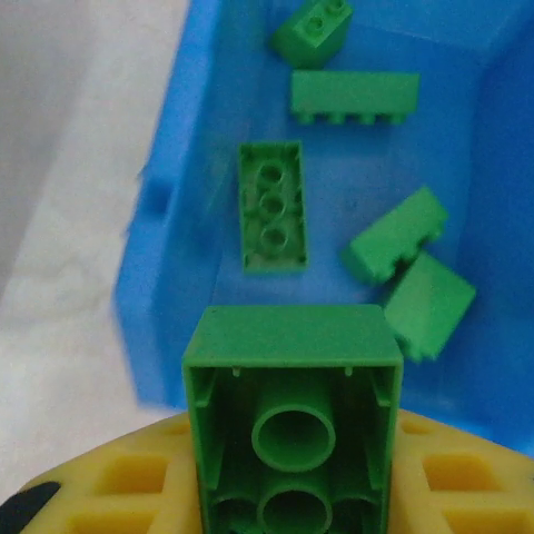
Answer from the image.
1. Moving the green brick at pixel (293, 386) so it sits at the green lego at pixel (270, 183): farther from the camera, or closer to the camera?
farther
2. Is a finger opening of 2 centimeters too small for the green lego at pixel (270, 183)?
yes
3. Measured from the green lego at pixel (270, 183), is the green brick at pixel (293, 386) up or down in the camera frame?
down
